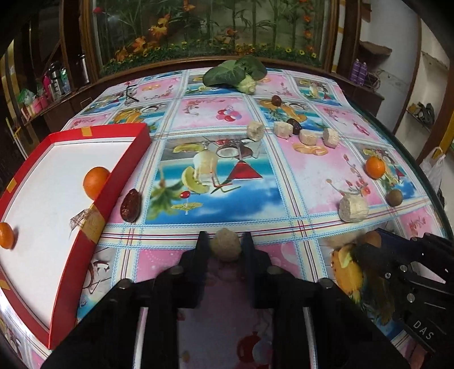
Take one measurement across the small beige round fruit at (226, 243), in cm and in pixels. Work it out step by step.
True span ≈ 2.1 cm
Edges: (219, 259), (233, 231)
Span in pixels = √((233 − 219)² + (259 − 231)²) = 31 px
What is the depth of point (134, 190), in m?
0.141
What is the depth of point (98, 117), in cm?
28.2
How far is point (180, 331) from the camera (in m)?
0.081
